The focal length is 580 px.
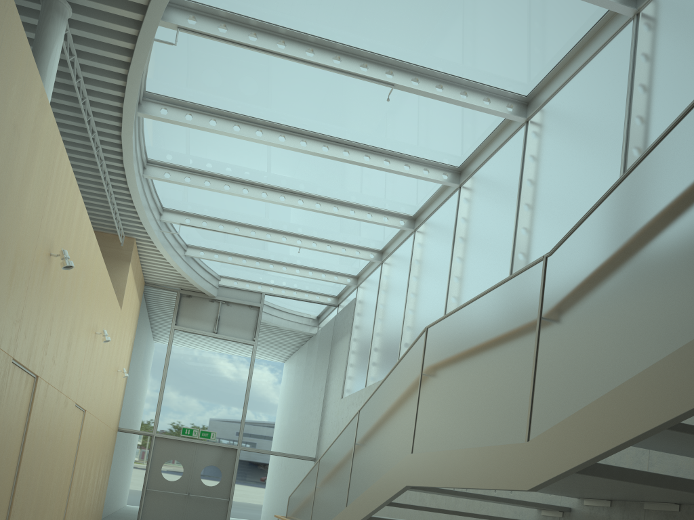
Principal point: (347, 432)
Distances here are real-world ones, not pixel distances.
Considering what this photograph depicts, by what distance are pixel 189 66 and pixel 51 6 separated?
1866mm

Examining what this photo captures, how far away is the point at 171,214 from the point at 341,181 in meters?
3.52

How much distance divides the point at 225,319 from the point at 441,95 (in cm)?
877

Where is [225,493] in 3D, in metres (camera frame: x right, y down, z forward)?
(-2.93, 1.47, 13.87)

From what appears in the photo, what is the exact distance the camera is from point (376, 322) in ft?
37.4

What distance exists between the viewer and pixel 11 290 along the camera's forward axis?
4.57 m

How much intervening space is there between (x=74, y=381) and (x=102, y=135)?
125 inches

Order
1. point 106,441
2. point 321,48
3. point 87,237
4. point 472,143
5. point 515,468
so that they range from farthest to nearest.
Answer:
point 106,441 → point 472,143 → point 87,237 → point 321,48 → point 515,468

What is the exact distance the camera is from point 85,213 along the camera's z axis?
6.59m

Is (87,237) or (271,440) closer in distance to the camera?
(87,237)

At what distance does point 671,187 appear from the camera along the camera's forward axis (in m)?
2.26

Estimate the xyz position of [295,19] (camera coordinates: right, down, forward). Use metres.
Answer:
(-0.52, -4.16, 5.80)

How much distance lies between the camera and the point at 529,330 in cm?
308

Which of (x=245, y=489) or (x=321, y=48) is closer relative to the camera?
(x=321, y=48)

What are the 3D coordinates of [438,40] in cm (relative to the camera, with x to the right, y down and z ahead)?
(94, -404, 594)

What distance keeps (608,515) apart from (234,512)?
10611 mm

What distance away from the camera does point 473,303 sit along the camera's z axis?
149 inches

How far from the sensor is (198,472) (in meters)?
13.7

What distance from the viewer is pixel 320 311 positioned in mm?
14831

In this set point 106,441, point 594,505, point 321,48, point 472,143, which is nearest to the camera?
point 594,505

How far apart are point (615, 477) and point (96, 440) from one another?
945cm

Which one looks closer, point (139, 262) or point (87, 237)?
point (87, 237)

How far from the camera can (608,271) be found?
8.35 feet
